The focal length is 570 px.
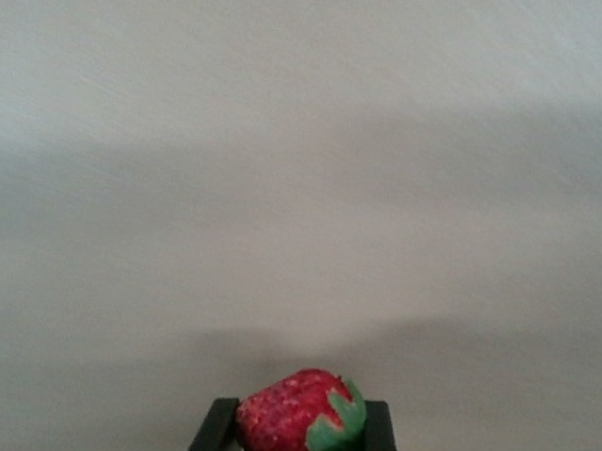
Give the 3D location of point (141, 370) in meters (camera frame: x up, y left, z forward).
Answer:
(-0.051, 0.055, 0.199)

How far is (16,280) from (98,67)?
7.6 centimetres

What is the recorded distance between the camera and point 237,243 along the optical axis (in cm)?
18.9

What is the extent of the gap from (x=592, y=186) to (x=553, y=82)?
37 mm

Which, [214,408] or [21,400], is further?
[21,400]

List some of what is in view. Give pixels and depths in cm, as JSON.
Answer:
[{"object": "strawberry", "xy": [298, 432], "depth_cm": 13.2}]

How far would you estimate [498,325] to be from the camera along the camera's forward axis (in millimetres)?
191

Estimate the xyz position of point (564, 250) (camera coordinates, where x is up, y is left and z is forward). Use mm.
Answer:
(-9, -90, 186)

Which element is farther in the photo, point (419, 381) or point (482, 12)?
point (419, 381)

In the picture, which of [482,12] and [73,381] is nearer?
[482,12]

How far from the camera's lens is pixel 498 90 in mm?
177

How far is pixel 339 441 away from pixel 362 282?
2.64 inches

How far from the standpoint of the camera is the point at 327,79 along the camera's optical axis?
0.179m

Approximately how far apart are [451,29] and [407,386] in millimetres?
120

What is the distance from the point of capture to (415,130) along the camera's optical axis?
0.180 meters

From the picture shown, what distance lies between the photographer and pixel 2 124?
7.31 inches

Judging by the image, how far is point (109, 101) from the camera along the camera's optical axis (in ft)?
0.600

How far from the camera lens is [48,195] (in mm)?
189
